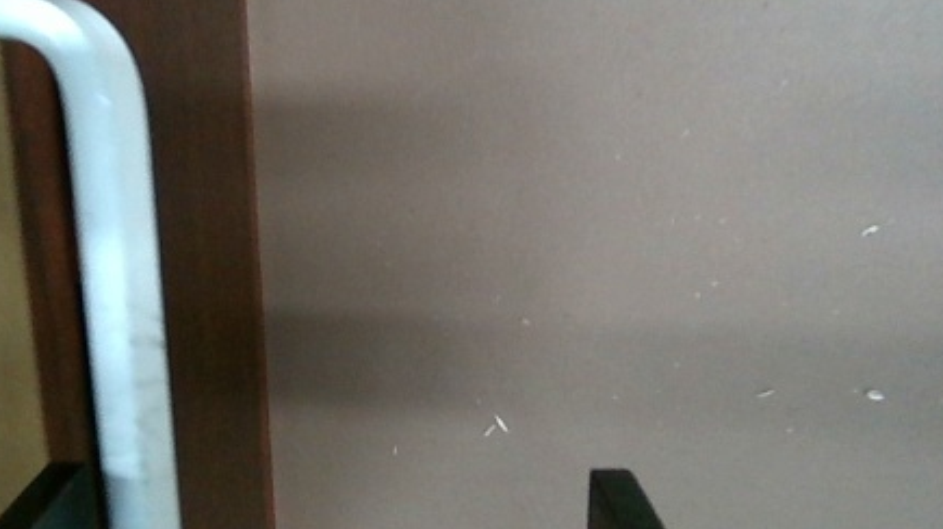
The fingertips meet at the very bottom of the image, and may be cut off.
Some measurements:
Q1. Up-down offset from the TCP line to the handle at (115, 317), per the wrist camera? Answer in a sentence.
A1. The handle at (115, 317) is 4.4 cm up.

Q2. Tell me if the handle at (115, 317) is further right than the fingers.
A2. nope

